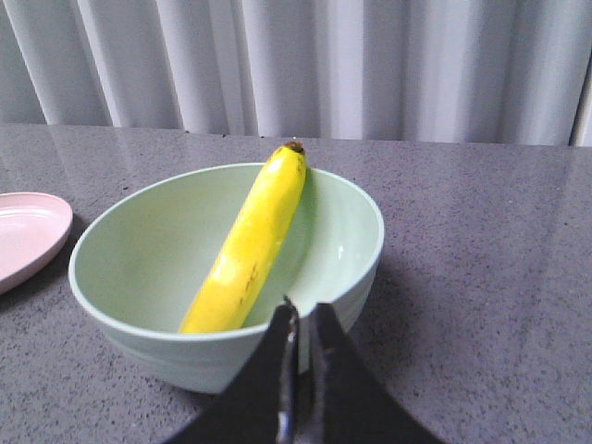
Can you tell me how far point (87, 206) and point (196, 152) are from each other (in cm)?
17.9

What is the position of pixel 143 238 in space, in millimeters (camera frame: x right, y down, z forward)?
(-118, 20, 344)

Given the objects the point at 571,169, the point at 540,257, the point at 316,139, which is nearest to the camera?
the point at 540,257

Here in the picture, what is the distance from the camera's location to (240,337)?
8.53 inches

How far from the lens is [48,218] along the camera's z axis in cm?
49.8

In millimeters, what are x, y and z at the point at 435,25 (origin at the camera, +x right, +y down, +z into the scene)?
(173, -238, 581)

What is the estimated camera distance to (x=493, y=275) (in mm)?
381

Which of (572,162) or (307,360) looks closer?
(307,360)

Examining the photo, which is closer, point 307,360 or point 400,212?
point 307,360

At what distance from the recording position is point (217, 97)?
2.383ft

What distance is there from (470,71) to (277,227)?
391 mm

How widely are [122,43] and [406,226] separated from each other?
54.5cm

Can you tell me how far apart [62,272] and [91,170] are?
24.8cm

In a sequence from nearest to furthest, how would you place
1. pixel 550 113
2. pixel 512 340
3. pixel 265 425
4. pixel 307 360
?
1. pixel 265 425
2. pixel 307 360
3. pixel 512 340
4. pixel 550 113

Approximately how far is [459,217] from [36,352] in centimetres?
38.9

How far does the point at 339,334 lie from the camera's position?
9.6 cm

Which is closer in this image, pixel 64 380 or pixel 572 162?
pixel 64 380

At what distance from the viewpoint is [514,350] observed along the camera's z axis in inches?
12.30

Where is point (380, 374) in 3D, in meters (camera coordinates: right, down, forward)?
(0.054, 0.107, 0.302)

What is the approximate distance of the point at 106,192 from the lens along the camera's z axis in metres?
0.565

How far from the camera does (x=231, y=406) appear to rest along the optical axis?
0.072 m

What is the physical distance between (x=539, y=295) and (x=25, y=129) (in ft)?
2.733

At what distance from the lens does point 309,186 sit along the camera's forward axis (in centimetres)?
36.2
